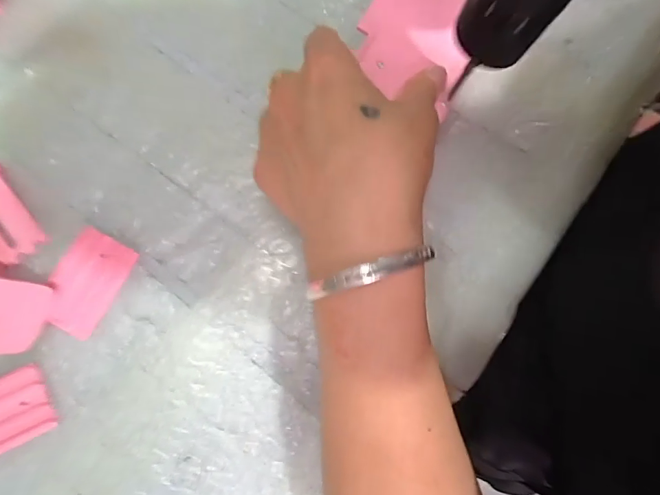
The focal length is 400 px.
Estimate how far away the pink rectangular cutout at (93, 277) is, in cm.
22.9
